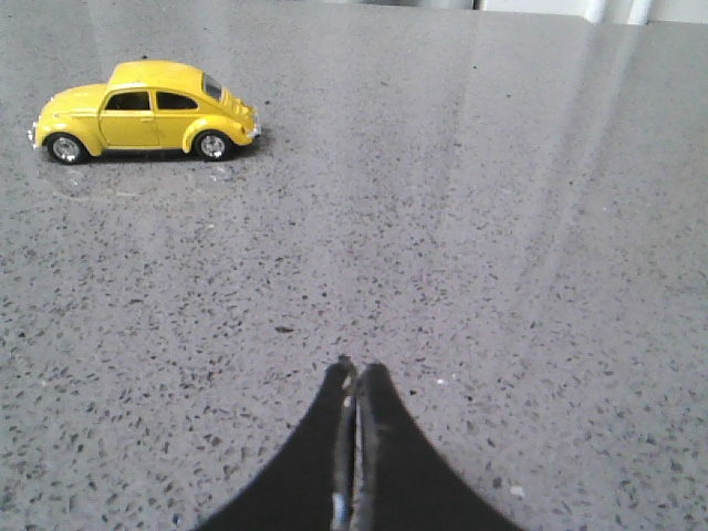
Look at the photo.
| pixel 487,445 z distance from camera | 0.158 m |
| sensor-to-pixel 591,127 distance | 0.355 m |
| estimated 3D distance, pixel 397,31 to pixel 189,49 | 0.196 m |
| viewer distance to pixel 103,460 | 0.147 m |
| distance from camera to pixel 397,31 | 0.518 m |
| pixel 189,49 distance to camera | 0.437 m |
